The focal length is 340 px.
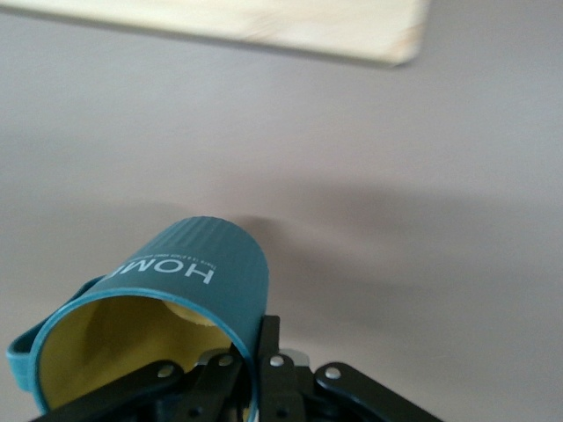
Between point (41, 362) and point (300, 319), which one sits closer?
point (41, 362)

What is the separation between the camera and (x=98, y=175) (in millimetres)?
261

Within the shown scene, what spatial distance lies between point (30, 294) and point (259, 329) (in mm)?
256

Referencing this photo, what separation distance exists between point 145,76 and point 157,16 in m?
0.04

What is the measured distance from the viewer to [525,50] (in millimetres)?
223

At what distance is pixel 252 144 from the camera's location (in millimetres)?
249

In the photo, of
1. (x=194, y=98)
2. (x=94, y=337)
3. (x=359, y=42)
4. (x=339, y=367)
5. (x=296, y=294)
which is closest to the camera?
(x=339, y=367)

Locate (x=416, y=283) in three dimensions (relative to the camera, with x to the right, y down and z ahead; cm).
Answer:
(10.4, 5.6, 26.5)

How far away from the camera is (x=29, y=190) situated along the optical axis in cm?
26.8

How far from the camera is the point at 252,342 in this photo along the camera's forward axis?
0.13m

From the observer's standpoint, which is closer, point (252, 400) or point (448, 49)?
point (252, 400)

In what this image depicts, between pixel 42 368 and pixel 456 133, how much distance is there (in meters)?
0.26

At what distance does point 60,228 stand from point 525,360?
1.286 ft

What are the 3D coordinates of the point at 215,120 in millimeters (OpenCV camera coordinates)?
(-49, -66, 246)

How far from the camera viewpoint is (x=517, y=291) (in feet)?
0.86

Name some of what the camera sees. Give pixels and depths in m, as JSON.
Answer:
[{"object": "cup", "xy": [158, 325], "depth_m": 0.186}]

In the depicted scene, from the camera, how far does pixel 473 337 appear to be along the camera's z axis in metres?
0.27

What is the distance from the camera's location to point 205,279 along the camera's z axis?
0.401 feet
